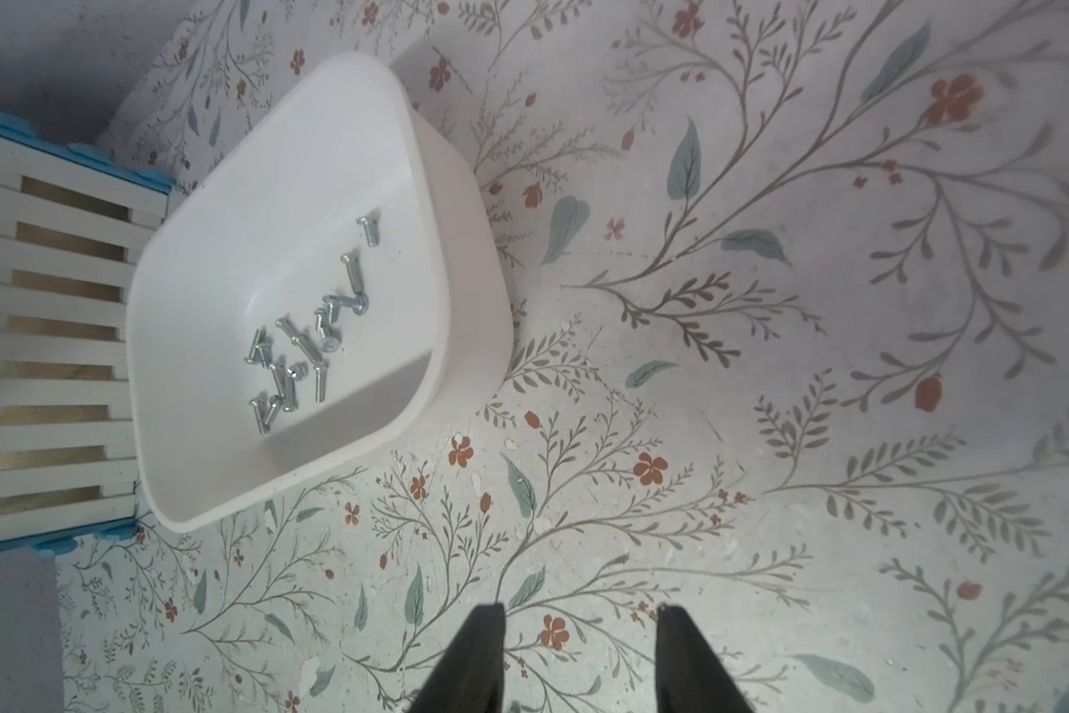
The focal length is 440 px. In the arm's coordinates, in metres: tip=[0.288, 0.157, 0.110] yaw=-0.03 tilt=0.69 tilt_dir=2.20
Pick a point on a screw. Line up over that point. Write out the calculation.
Screw: pixel (367, 221)
Spot straight below the gripper: (687, 528)
Offset right in the image ≈ -0.188 m
Offset up in the image ≈ 0.150 m
Image right, in the arm's axes = (cos(yaw), sin(yaw)) = (cos(-0.03), sin(-0.03)) = (1.000, -0.030)
Image up, in the arm's axes = (-sin(yaw), cos(yaw)) = (0.030, 1.000)
Move = offset right · image right + offset up · image up = -0.188 · (1.000, -0.030) + 0.150 · (0.030, 1.000) = (-0.183, 0.156) m
Goal = tip + move = (0.288, 0.157) + (-0.183, 0.156) = (0.105, 0.313) m
Distance to move = √((-0.183)² + 0.156²) = 0.240 m
Already lined up (within 0.02 m)? 0.240 ≥ 0.02, so no
